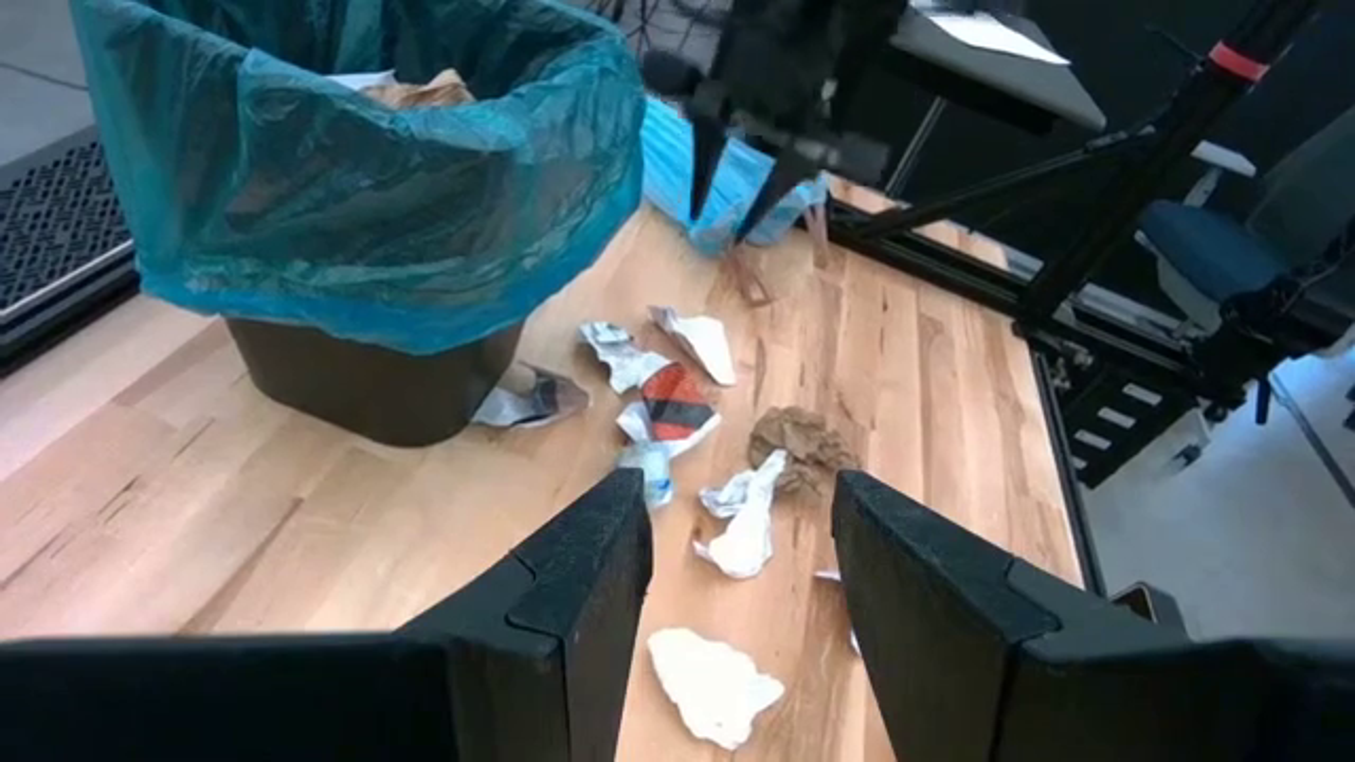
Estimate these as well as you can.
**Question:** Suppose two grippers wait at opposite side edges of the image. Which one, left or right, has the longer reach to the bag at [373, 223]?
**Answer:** Right.

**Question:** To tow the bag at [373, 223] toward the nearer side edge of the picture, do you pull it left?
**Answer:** Yes.

